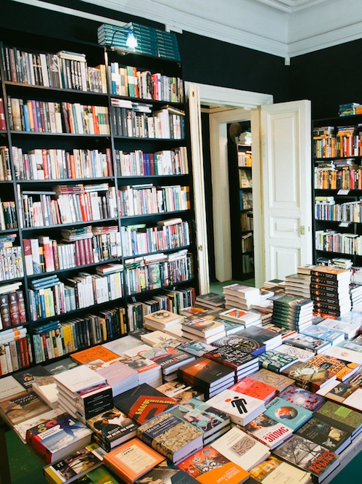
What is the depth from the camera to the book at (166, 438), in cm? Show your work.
Edges: (149, 419), (195, 451)
Physical size across the line of sight ~ 20.7 cm
Apparent size = sqrt((195 - 149)**2 + (451 - 419)**2) = 56 px
Focal length ~ 420 px
Distance from the camera = focal length * physical size / apparent size = 420 * 20.7 / 56 = 155.2 cm
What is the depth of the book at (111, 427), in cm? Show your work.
Edges: (94, 439), (131, 419)
Physical size across the line of sight ~ 16.3 cm
Apparent size = sqrt((131 - 94)**2 + (439 - 419)**2) = 42 px
Distance from the camera = focal length * physical size / apparent size = 420 * 16.3 / 42 = 163.0 cm
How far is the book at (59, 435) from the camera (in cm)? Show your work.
Edges: (33, 450), (85, 424)
Physical size across the line of sight ~ 22.5 cm
Apparent size = sqrt((85 - 33)**2 + (450 - 424)**2) = 58 px
Distance from the camera = focal length * physical size / apparent size = 420 * 22.5 / 58 = 162.9 cm
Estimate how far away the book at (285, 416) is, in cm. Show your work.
Edges: (269, 402), (305, 422)
Physical size across the line of sight ~ 17.0 cm
Apparent size = sqrt((305 - 269)**2 + (422 - 402)**2) = 41 px
Distance from the camera = focal length * physical size / apparent size = 420 * 17.0 / 41 = 174.1 cm
